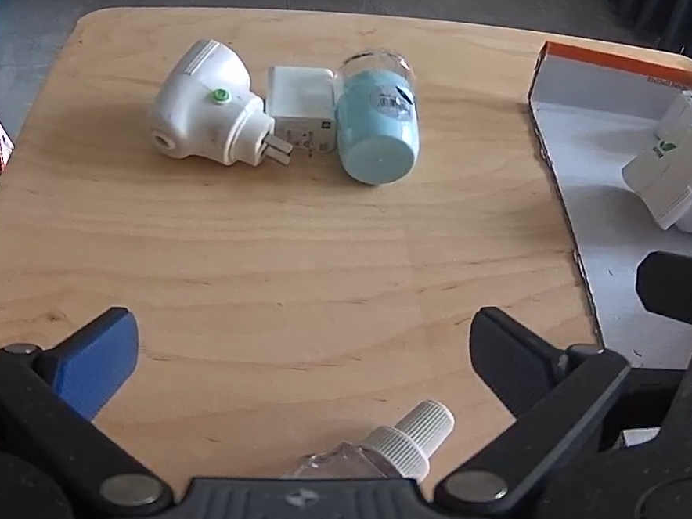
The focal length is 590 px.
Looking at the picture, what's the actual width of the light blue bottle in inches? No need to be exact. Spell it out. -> Two inches.
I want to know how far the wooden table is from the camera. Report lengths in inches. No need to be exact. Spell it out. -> Eleven inches.
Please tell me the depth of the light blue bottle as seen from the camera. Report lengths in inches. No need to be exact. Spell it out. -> Eleven inches.
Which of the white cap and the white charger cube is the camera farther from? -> The white charger cube.
